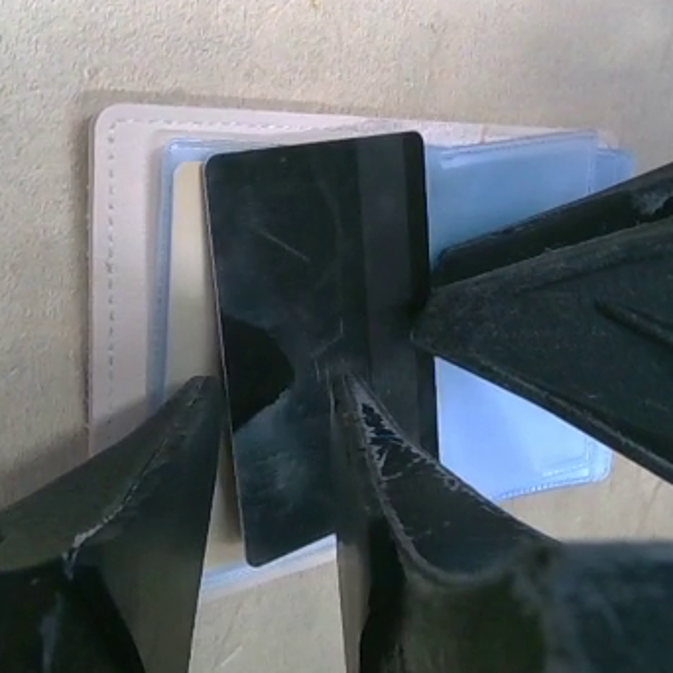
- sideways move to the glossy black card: 0.9 centimeters to the right.
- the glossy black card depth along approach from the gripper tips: 3.3 centimeters.
